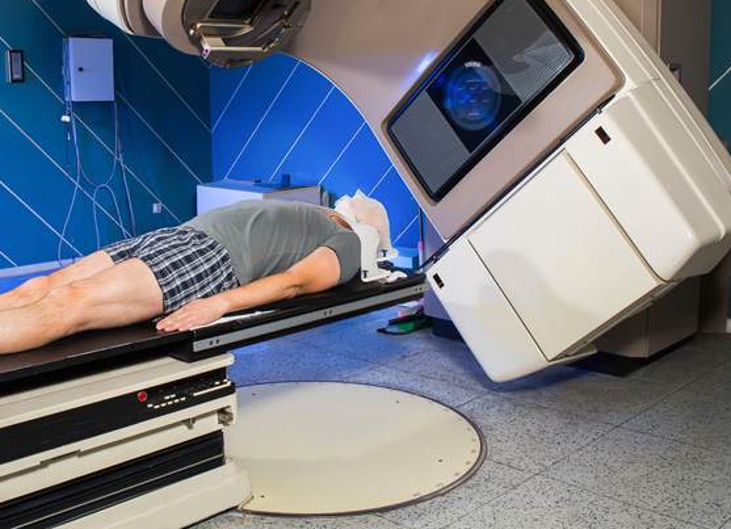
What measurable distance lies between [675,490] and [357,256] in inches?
43.6

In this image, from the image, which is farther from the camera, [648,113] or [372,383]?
[372,383]

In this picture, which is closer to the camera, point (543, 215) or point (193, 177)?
point (543, 215)

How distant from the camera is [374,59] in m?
2.73

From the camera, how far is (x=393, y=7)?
8.52 ft

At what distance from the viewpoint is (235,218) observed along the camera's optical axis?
2532mm

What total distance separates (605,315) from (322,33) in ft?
4.07

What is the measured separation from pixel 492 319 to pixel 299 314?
0.68 meters

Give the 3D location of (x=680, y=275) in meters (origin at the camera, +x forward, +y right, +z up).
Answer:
(2.31, 0.84, -0.03)

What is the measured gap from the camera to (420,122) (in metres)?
2.74

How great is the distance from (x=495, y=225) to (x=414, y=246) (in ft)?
6.81

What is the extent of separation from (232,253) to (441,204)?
28.8 inches

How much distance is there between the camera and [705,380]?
318 centimetres

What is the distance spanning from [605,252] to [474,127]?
1.89 ft

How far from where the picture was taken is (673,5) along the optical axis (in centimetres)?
320

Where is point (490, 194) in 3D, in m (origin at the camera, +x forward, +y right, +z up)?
(2.64, 0.39, 0.22)

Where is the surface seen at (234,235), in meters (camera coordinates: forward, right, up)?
(2.48, -0.39, 0.09)

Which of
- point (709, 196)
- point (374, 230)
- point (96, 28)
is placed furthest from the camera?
point (96, 28)

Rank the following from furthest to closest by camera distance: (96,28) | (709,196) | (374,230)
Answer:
(96,28) → (374,230) → (709,196)

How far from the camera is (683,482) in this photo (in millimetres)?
2348

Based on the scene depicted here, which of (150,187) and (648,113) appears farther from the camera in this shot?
(150,187)

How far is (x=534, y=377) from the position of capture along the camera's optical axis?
3.26 meters

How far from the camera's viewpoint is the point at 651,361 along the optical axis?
3.40 meters
